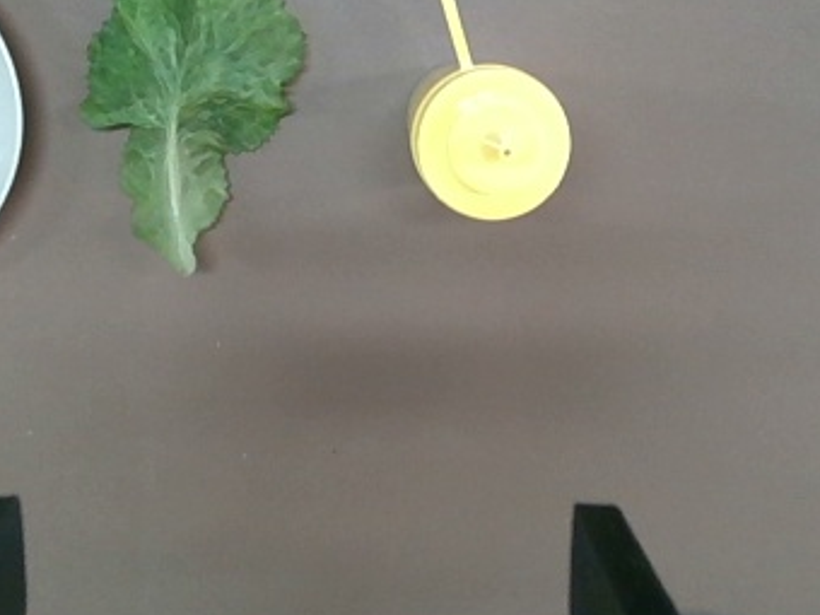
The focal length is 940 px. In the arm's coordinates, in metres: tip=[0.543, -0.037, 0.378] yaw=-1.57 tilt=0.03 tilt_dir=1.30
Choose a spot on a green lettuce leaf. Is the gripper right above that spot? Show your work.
Green lettuce leaf: at (191, 95)
Going straight down, the gripper lands at: (359, 219)
Offset right in the picture ~ -0.091 m
Offset up in the picture ~ 0.072 m
Picture right, in the arm's axes = (cos(yaw), sin(yaw)) = (cos(-1.57), sin(-1.57)) = (0.001, -1.000)
Picture up, in the arm's axes = (-sin(yaw), cos(yaw)) = (1.000, 0.001)
Move = offset right * picture right + offset up * picture up = -0.091 * (0.001, -1.000) + 0.072 * (1.000, 0.001) = (0.072, 0.091) m
New position = tip + move = (0.543, -0.037) + (0.072, 0.091) = (0.615, 0.054) m
Distance to move = sqrt(0.072**2 + 0.091**2) = 0.116 m
Lined up (within 0.02 m)? 0.116 >= 0.02, so no
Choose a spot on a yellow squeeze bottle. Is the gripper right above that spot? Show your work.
Yellow squeeze bottle: at (493, 138)
Going straight down, the gripper lands at: (359, 219)
Offset right in the picture ~ 0.057 m
Offset up in the picture ~ 0.056 m
Picture right, in the arm's axes = (cos(yaw), sin(yaw)) = (cos(-1.57), sin(-1.57)) = (0.001, -1.000)
Picture up, in the arm's axes = (-sin(yaw), cos(yaw)) = (1.000, 0.001)
Move = offset right * picture right + offset up * picture up = 0.057 * (0.001, -1.000) + 0.056 * (1.000, 0.001) = (0.056, -0.057) m
New position = tip + move = (0.543, -0.037) + (0.056, -0.057) = (0.599, -0.094) m
Distance to move = sqrt(0.056**2 + (-0.057)**2) = 0.080 m
Lined up (within 0.02 m)? 0.080 >= 0.02, so no
